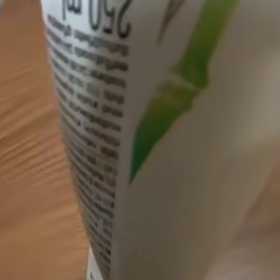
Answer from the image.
[request] Which is closer to the camera if you compare the white tube at [160, 124] and the spot at pixel [38, 65]?
[reply] The white tube at [160, 124].
[request] Find the distance between the spot at pixel [27, 201] and the camera. A rough figure will do. Don't use digits.
[reply] Thirty-nine centimetres.
[request] What's the range from the camera to the spot at pixel [155, 92]? A rough figure will do. Don't use digits.
[reply] Five centimetres.
[request] what depth is the spot at pixel [6, 26] at
A rough figure will do. Don't use digits.
[reply] Thirty-eight centimetres.
[request] Depth estimate for the spot at pixel [246, 237], please. A rough figure will do. Don't use digits.
[reply] Thirty-four centimetres.
[request] What's the depth to the spot at pixel [27, 245]? A rough figure will do. Don't use digits.
[reply] Thirty-nine centimetres.
[request] How far does the spot at pixel [22, 254] lie from the point of view of this shot? A rough figure will do. Don't use digits.
[reply] Thirty-nine centimetres.
